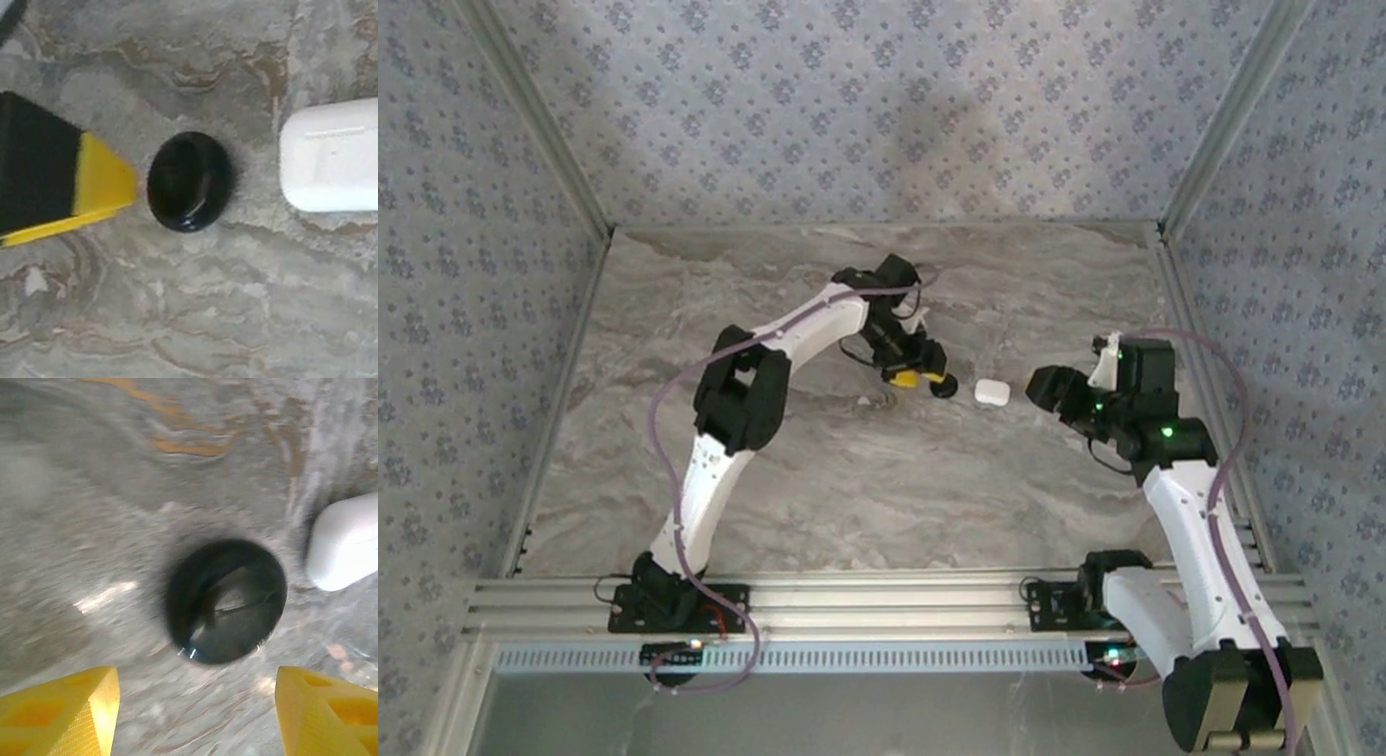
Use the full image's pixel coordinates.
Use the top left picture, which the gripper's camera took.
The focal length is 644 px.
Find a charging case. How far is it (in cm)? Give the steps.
Pixel: (351, 155)
Edges: (349, 101), (352, 211)
Apparent span = sqrt((352 - 349)^2 + (211 - 101)^2) = 110 px
Real span ≈ 4.4 cm
Depth = focal length * real span / apparent span = 644 * 4.4 / 110 = 25.8 cm
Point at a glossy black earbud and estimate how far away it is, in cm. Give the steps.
Pixel: (188, 183)
Edges: (167, 227), (213, 136)
Apparent span = sqrt((213 - 167)^2 + (227 - 136)^2) = 102 px
Real span ≈ 4.8 cm
Depth = focal length * real span / apparent span = 644 * 4.8 / 102 = 30.3 cm
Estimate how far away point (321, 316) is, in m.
0.275
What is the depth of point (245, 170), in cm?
30.8
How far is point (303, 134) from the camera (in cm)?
26.6
